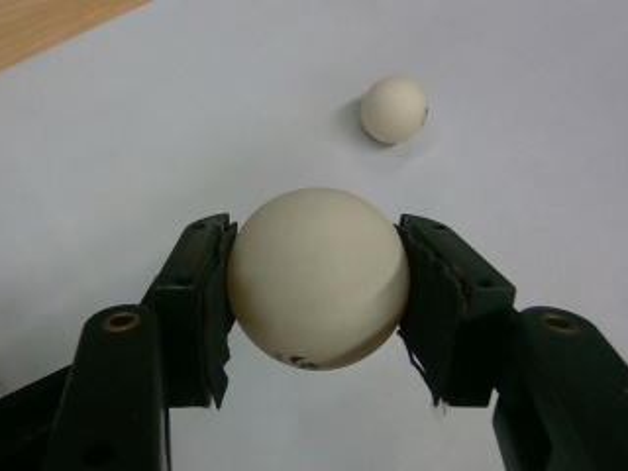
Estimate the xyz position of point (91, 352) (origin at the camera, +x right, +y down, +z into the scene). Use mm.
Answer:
(-33, 17, 60)

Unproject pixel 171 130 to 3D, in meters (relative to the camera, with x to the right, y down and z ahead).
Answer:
(-0.091, -0.067, 0.264)

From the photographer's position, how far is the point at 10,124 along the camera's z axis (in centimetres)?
24.9

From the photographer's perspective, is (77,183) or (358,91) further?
(358,91)

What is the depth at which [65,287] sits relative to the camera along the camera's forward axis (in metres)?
0.219

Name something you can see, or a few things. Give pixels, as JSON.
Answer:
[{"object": "white ball", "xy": [316, 277]}]

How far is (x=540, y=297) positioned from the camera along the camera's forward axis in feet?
0.858

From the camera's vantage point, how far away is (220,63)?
0.946 ft

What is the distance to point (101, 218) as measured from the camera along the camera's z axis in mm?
236

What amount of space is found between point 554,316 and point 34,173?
0.885 feet

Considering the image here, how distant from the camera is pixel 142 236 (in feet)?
0.776

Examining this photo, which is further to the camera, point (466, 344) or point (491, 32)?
point (491, 32)

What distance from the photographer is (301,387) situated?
221mm

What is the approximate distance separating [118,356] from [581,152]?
0.332 metres

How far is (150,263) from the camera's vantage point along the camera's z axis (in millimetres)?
232

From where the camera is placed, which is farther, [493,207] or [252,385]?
[493,207]

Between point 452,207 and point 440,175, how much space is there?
0.074ft

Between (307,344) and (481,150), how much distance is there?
0.254m
